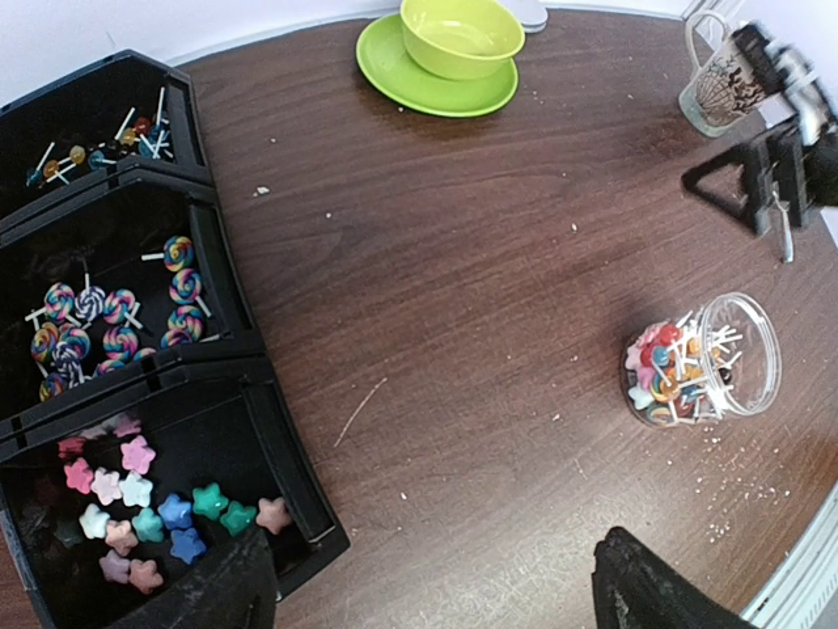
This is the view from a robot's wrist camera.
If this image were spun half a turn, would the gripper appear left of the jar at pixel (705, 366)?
no
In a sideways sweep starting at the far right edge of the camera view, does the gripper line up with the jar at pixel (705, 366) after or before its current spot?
before
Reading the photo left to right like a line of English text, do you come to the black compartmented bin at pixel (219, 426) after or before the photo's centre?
before
